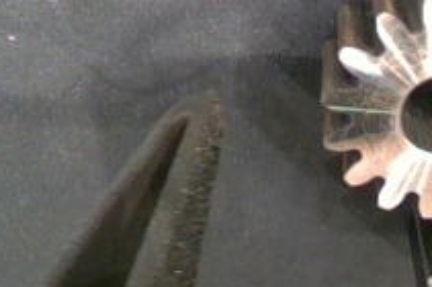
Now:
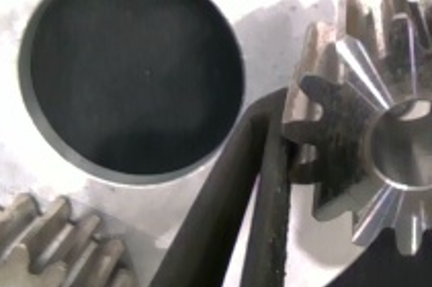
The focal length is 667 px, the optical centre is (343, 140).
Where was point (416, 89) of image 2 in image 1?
moved
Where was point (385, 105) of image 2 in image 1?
moved
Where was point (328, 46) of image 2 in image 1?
moved
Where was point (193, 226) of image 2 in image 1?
on the gripper
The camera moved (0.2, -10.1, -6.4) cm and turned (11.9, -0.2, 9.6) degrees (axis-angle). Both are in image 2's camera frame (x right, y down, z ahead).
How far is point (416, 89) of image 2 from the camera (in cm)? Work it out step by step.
Match in image 1: it moved, so can't triangulate
Depth ≈ 10.2 cm
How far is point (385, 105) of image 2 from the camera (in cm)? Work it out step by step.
Match in image 1: it moved, so can't triangulate
Depth ≈ 10.3 cm
